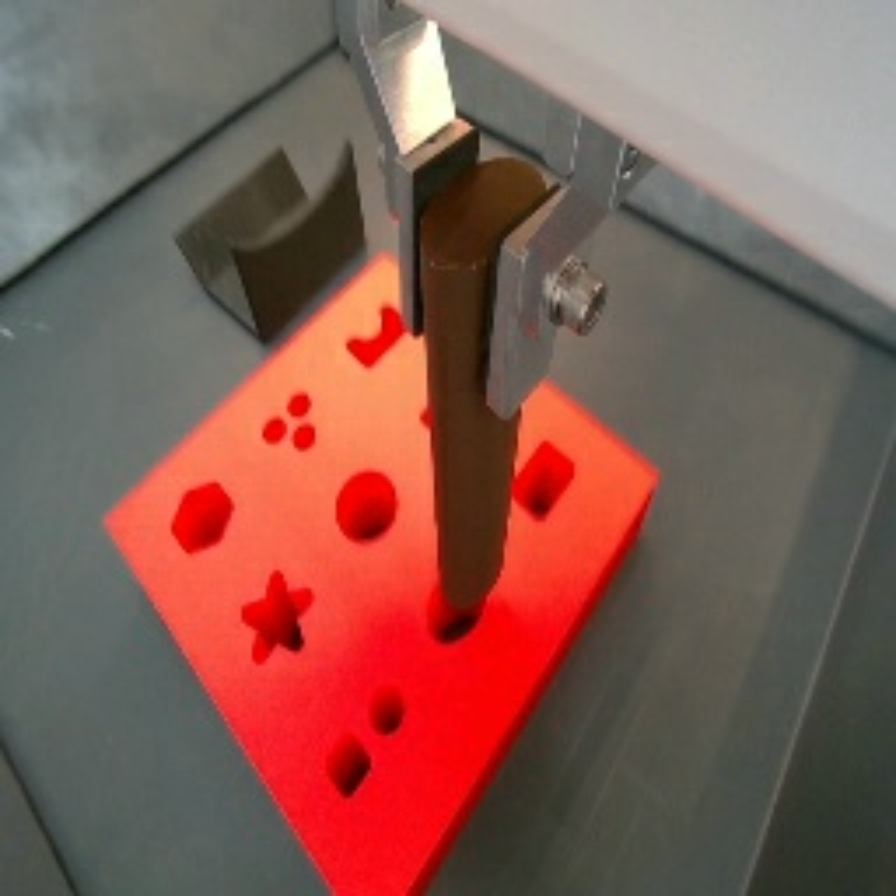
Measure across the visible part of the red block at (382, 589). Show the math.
Physical span ≈ 23.5 cm
Edge pixels: (189, 434), (530, 707)
Span in the image = √((530 - 189)² + (707 - 434)²) = 437 px
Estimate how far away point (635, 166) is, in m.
0.092
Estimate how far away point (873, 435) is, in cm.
37.4
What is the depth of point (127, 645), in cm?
33.3
